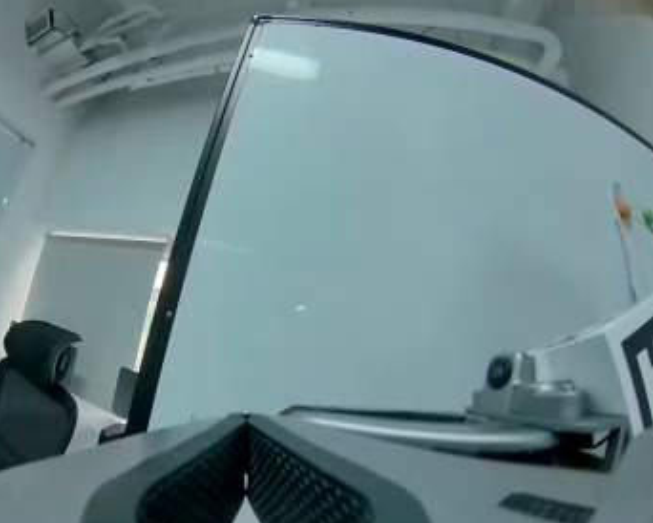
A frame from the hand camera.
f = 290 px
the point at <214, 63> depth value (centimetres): 140.6
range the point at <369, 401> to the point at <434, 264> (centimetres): 13.3
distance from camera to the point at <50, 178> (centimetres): 154.1
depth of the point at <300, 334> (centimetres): 23.2
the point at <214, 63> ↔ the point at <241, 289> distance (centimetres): 174.9
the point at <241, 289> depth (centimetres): 23.5
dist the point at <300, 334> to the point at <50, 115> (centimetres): 269.5
